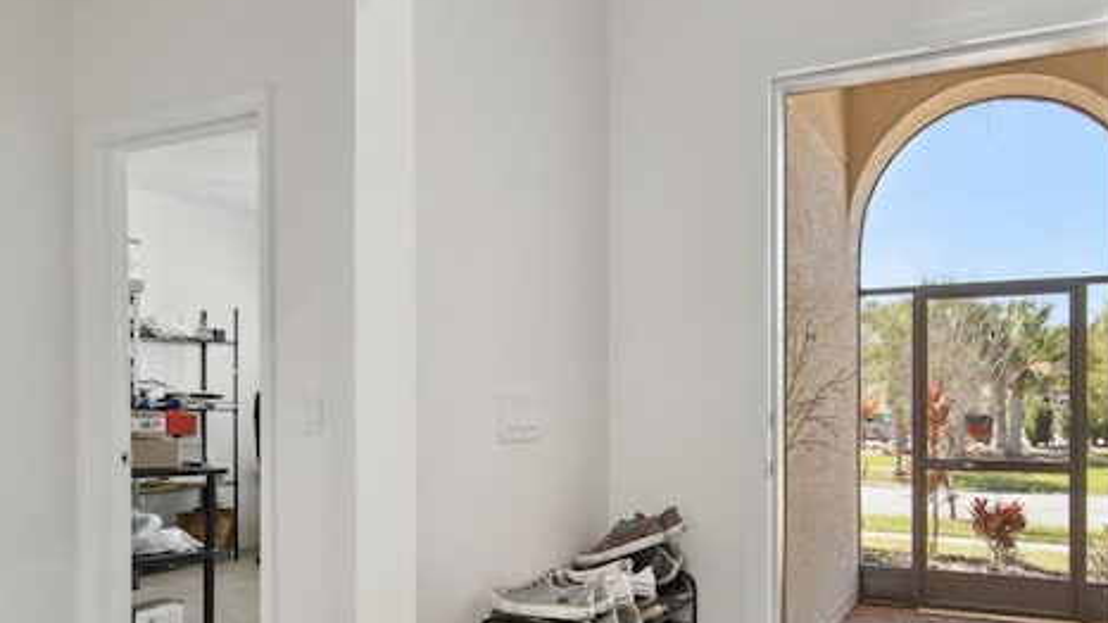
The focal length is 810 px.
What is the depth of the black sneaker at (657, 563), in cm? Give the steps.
Edges: (632, 559), (684, 559)
Actual size parallel to the image plane ≈ 14.5 cm
Size in pixels = 684 − 632 = 52 px
Distance from the camera = focal length × actual size ÷ size in pixels = 810 × 14.5 ÷ 52 = 225.9 cm
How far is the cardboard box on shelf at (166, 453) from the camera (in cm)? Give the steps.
Edges: (130, 451), (199, 451)
Actual size parallel to the image plane ≈ 30.9 cm
Size in pixels = 199 − 130 = 69 px
Distance from the camera = focal length × actual size ÷ size in pixels = 810 × 30.9 ÷ 69 = 362.7 cm
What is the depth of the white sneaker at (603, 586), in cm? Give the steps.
Edges: (567, 578), (631, 568)
Actual size parallel to the image plane ≈ 16.2 cm
Size in pixels = √((631 − 567)² + (578 − 568)²) = 65 px
Distance from the camera = focal length × actual size ÷ size in pixels = 810 × 16.2 ÷ 65 = 201.9 cm
